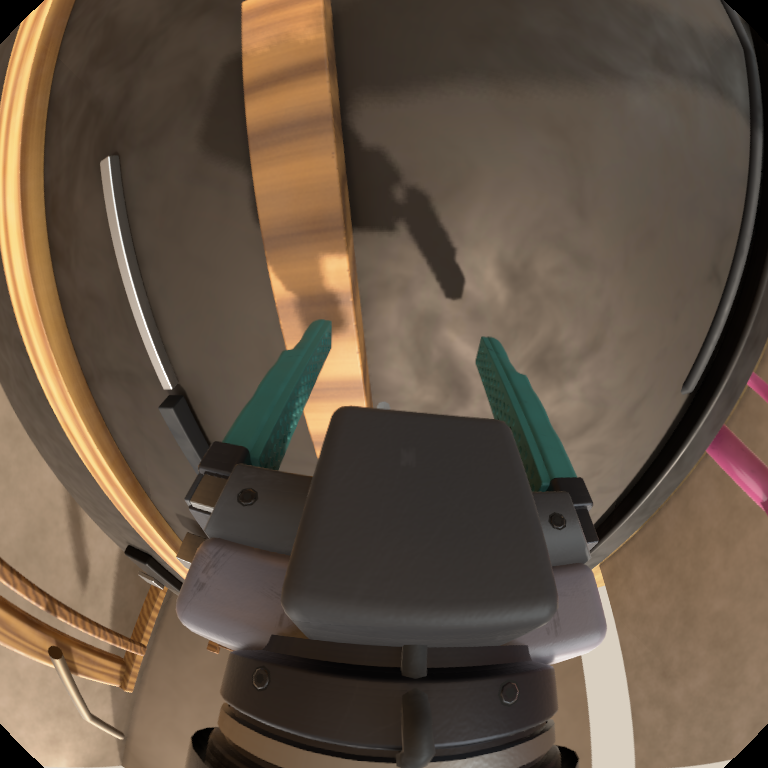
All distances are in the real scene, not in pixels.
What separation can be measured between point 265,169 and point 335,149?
0.133 ft

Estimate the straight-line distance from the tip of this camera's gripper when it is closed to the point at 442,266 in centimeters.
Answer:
6.1

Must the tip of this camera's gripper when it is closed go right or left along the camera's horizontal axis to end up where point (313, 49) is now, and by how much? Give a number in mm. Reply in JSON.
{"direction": "left", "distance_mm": 49}

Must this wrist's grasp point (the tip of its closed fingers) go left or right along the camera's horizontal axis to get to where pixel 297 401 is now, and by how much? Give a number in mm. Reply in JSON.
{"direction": "left", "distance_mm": 44}

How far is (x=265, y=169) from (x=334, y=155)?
40mm

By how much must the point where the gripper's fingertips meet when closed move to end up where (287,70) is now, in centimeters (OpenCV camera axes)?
(-6.4, -14.5, -6.8)

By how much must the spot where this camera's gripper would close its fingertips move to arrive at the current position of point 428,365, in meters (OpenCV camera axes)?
(0.021, 0.010, 0.061)

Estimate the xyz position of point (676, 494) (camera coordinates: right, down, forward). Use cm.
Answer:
(226.4, 85.5, 151.3)

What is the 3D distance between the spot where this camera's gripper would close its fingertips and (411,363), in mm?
62

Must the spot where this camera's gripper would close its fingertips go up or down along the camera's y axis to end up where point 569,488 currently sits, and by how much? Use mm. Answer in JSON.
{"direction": "down", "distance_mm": 53}

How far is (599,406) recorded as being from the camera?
0.24 metres

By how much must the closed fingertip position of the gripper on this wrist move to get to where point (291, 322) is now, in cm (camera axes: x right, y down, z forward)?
(-7.0, -1.5, 1.9)

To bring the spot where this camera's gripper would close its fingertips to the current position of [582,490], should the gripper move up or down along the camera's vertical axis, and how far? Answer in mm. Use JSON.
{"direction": "down", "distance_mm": 54}

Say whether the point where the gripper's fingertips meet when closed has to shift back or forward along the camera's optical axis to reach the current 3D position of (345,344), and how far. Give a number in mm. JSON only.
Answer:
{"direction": "forward", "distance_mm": 26}

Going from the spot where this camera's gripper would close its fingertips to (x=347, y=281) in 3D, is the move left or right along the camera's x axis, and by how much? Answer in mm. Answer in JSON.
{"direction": "left", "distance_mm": 33}

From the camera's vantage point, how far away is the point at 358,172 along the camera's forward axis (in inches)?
6.09

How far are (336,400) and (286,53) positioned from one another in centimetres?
23.0

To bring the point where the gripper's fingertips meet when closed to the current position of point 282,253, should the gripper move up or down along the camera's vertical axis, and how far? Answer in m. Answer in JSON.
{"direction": "up", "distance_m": 0.052}

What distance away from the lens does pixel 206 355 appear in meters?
0.23

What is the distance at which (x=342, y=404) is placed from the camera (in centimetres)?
22.0
